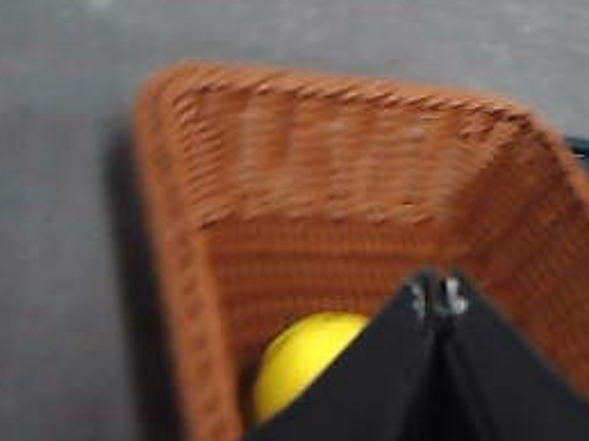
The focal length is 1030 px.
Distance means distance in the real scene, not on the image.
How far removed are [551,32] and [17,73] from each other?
35.6 cm

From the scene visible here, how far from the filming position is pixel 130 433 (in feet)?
1.215

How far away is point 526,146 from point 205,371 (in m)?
0.214

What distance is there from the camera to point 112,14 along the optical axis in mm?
538

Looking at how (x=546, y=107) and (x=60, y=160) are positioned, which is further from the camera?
(x=546, y=107)

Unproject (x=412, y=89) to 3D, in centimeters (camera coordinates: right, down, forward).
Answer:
(5.2, -5.8, 45.4)

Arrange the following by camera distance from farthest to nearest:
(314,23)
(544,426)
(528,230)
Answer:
(314,23) > (528,230) > (544,426)

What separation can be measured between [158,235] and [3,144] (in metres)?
0.130

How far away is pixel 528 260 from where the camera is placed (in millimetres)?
447

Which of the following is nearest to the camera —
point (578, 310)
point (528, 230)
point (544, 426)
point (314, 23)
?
point (544, 426)

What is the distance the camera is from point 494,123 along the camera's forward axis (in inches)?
18.42

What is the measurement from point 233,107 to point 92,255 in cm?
7.9

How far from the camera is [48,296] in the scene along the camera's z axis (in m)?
0.400

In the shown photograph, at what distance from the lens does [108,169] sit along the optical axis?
1.496 feet

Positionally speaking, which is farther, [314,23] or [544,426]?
[314,23]

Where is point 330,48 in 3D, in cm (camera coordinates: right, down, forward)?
(2.0, -9.6, 57.7)

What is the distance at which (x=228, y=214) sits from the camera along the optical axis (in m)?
0.442

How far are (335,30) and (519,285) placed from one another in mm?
214

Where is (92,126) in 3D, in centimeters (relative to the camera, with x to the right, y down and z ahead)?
(-8.9, -4.2, 47.2)

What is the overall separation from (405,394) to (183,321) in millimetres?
229

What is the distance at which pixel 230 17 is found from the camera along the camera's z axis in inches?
22.41

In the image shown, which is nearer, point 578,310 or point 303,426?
point 303,426

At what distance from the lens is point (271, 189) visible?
448mm
